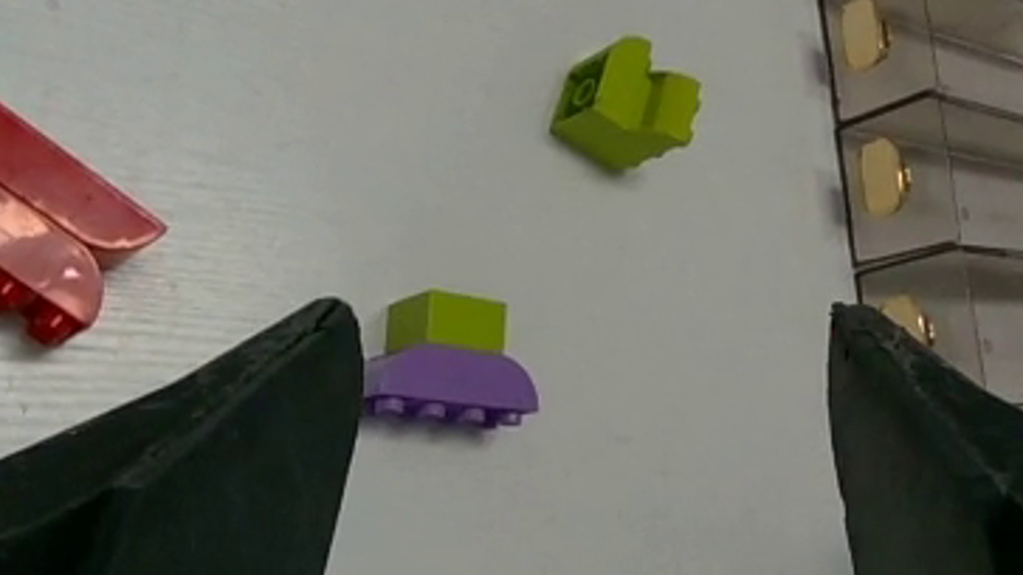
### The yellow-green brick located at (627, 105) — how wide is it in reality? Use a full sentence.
The width across the yellow-green brick located at (627, 105) works out to 61 mm.

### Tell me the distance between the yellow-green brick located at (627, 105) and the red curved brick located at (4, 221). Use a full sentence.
distance from the yellow-green brick located at (627, 105) to the red curved brick located at (4, 221) is roughly 239 mm

